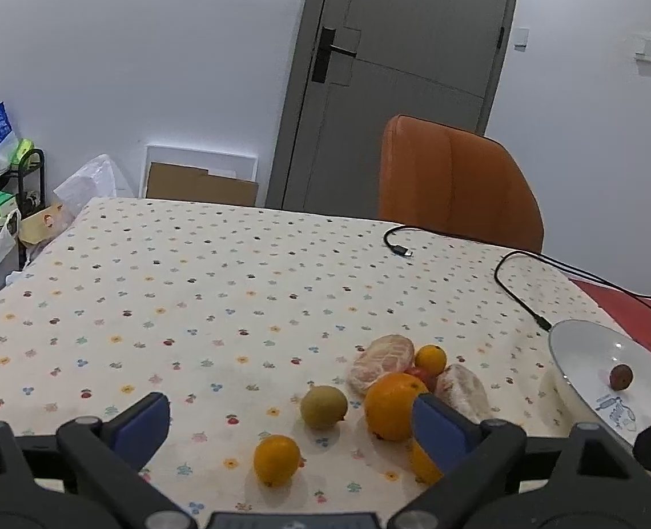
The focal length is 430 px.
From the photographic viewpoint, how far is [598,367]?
35.5 centimetres

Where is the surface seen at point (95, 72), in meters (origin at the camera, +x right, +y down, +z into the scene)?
(-0.890, -0.785, 1.389)

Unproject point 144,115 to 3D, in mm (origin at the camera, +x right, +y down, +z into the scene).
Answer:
(-707, -609, 1513)

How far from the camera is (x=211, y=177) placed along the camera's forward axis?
161.8cm

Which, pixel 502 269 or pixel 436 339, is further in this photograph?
pixel 502 269

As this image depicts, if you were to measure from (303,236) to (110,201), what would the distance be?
0.242 metres

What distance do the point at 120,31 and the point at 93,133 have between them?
438mm

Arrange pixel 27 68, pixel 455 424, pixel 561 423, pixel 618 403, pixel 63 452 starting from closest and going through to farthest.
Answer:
pixel 63 452 < pixel 455 424 < pixel 561 423 < pixel 618 403 < pixel 27 68

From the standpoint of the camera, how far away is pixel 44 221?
1394mm

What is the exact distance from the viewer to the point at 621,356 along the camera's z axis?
0.360 m

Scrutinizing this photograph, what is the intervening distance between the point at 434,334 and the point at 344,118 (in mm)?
1453

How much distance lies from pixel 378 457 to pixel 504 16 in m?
1.945

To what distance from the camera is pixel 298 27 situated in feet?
4.809

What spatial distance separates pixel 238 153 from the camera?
5.460ft

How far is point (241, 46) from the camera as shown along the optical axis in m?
1.476

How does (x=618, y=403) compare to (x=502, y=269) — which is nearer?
(x=618, y=403)

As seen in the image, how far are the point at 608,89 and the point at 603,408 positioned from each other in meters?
1.201

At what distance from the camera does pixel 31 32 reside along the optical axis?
123.3cm

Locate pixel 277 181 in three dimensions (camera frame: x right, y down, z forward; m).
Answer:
(-0.193, -0.343, 1.723)

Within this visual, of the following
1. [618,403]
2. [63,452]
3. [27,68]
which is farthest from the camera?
[27,68]

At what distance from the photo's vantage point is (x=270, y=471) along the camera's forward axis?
0.185 meters

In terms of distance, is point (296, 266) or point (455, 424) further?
point (296, 266)

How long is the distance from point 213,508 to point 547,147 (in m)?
1.564
